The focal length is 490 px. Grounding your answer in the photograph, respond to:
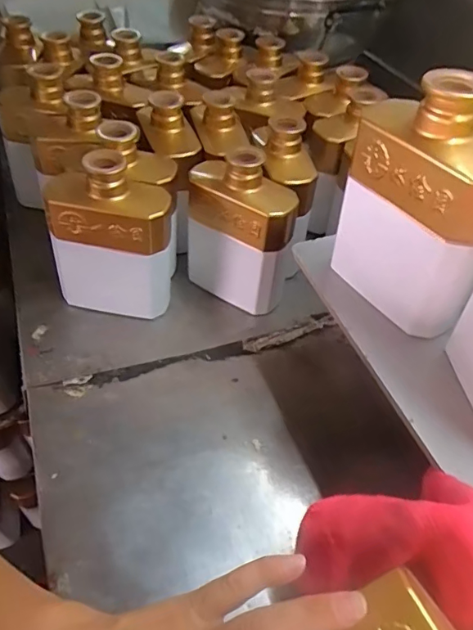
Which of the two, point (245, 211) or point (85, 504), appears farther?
point (245, 211)

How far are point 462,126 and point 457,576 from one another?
0.246 meters

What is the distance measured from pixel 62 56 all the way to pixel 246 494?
1.982ft

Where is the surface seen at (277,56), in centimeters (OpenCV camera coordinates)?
(5.1, -32.8, 62.3)

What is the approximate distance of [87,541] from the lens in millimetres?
367

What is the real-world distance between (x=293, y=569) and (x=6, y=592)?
0.146 m

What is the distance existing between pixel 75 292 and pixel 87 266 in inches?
1.66

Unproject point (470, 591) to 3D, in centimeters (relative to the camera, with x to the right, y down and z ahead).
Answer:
(11.1, 13.2, 23.5)

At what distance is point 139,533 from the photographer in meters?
0.372

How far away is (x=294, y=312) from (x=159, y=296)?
0.148 meters

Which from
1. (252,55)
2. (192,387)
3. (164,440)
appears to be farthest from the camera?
(252,55)

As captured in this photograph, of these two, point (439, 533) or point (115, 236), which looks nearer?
point (439, 533)

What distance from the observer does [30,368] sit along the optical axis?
1.549 feet

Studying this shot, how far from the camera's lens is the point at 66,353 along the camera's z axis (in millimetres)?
487

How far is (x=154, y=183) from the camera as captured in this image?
479 millimetres

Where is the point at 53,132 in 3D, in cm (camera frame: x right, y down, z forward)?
(-19.1, -19.1, 51.5)

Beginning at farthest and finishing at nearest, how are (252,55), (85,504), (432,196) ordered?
(252,55) → (85,504) → (432,196)

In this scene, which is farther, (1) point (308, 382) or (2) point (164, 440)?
(1) point (308, 382)

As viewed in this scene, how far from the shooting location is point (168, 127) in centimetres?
52.5

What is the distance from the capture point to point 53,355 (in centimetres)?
48.5

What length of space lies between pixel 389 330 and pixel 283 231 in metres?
0.145

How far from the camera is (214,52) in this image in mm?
653

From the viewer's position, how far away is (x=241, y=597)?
0.242m
